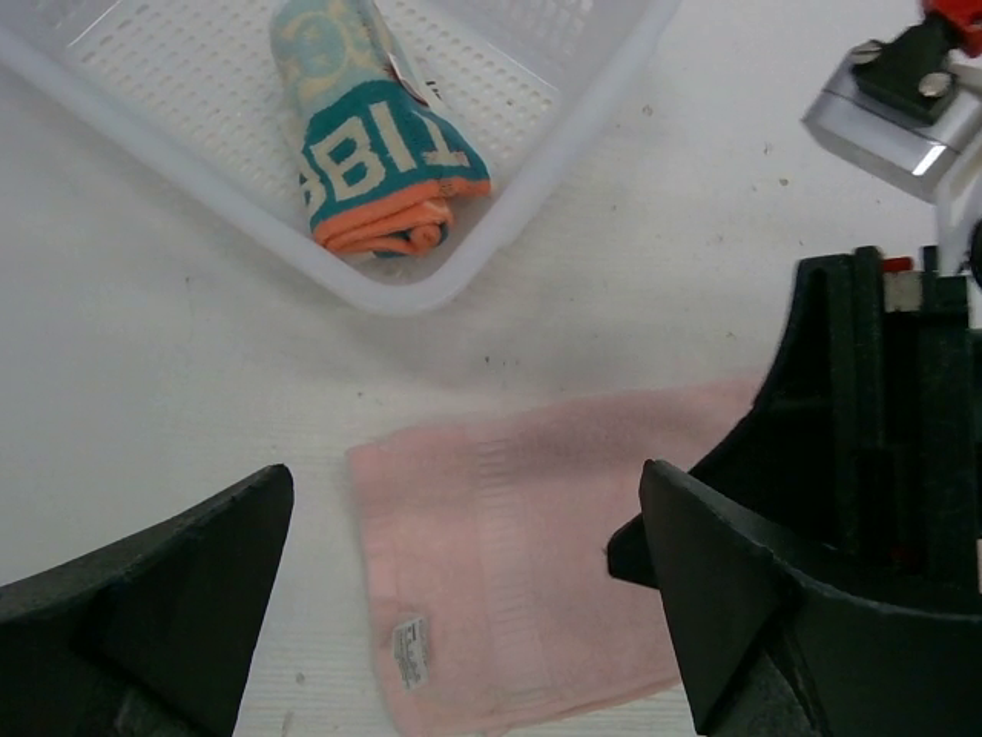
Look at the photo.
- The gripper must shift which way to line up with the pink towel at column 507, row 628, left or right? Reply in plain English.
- Relative to my fingers, the pink towel is on my right.
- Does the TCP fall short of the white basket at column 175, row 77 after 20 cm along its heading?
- Yes.
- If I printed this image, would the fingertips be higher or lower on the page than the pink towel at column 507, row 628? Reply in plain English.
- In the image, the fingertips appear higher than the pink towel at column 507, row 628.
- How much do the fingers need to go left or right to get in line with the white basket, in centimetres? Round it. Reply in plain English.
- Seen from the wrist camera, the white basket is offset from the fingertips by 20 cm left.
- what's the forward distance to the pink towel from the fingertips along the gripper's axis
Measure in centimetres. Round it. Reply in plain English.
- Only counting the approach direction, the pink towel is forward of the fingertip plane by 3 cm.
